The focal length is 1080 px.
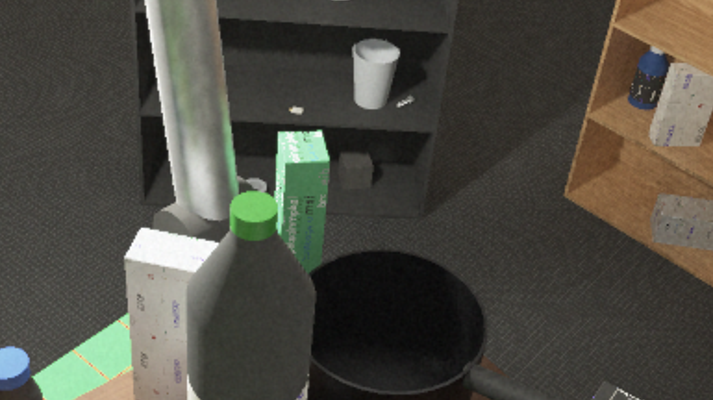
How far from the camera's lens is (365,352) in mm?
1014

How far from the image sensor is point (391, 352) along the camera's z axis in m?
1.017

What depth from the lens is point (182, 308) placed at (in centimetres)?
86.7

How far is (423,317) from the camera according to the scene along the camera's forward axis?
1026 mm

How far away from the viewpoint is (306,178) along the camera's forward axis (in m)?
0.942
